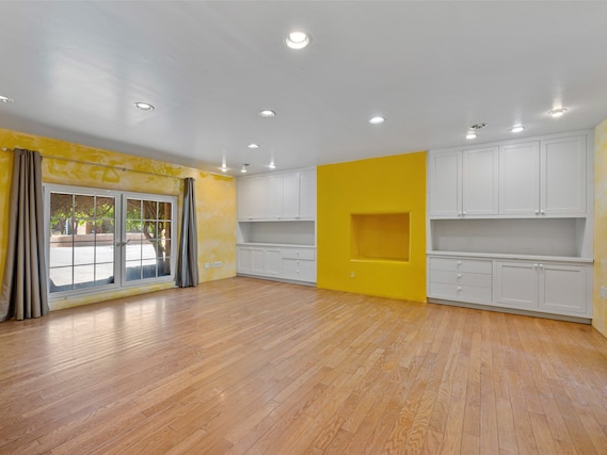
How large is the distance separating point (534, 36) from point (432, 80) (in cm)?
69

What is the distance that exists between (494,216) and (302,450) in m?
4.16

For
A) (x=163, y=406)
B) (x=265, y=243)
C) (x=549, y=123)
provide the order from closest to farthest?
(x=163, y=406), (x=549, y=123), (x=265, y=243)

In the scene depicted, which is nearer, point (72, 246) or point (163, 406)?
point (163, 406)

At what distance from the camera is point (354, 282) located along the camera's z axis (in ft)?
18.0

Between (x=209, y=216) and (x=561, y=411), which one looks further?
(x=209, y=216)

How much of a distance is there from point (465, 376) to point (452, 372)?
96 millimetres

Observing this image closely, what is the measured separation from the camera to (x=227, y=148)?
4.55 metres

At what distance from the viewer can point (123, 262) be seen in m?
4.94

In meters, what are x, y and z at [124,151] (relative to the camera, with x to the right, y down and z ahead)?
(-3.01, -1.26, 4.75)

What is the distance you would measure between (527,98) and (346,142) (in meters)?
2.11

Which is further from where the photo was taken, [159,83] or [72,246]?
[72,246]

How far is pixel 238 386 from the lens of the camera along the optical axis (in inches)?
87.5

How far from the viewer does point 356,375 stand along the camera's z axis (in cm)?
242

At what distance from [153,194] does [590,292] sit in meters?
6.75

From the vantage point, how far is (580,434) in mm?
1783

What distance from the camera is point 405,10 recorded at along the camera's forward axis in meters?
1.66

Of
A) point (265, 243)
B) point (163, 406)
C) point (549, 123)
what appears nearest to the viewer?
point (163, 406)

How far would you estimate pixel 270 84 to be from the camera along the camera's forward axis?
2509mm

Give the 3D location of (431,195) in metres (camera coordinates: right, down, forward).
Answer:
(2.07, -0.52, 4.79)

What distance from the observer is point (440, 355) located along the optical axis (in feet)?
9.29

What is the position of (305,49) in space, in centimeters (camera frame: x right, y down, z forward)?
(1, -123, 201)

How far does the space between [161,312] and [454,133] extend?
187 inches
